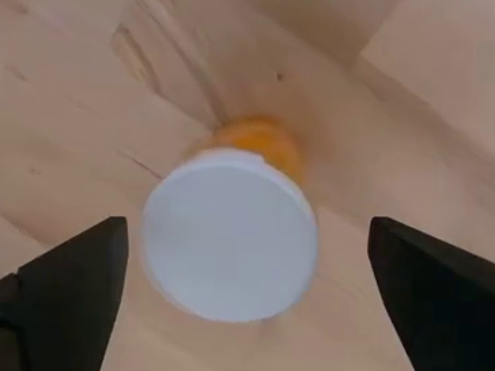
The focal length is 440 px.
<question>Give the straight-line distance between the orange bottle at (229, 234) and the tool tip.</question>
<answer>0.3 inches</answer>
